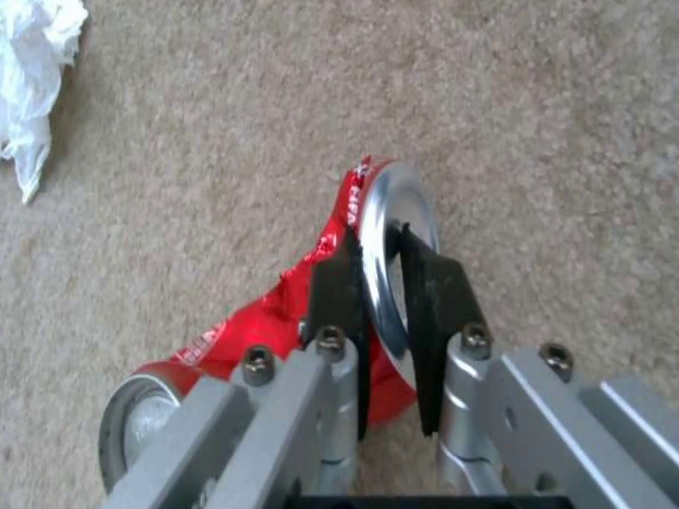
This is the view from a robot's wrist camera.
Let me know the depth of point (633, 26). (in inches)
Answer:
~5.5 in
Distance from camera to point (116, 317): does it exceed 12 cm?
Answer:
yes
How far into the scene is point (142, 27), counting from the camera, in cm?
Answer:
~21.5 cm
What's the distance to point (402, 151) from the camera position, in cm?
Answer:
~15.8 cm
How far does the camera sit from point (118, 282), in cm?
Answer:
~19.2 cm
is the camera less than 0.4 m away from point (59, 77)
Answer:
yes
